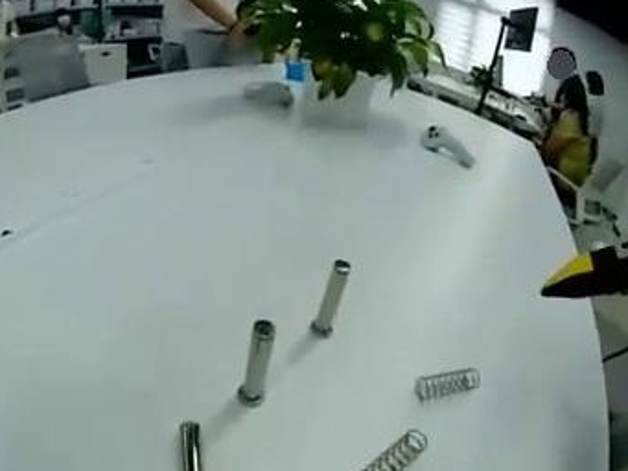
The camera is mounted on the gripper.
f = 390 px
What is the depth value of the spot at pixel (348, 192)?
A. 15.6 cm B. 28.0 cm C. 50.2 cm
C
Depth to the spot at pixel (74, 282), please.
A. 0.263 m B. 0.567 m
A
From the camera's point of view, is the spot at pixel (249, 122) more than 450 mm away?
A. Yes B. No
A
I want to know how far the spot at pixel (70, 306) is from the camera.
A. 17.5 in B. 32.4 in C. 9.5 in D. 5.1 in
C
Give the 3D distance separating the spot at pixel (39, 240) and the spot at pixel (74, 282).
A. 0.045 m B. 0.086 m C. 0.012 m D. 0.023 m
B
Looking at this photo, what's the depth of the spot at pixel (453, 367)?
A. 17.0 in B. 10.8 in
B
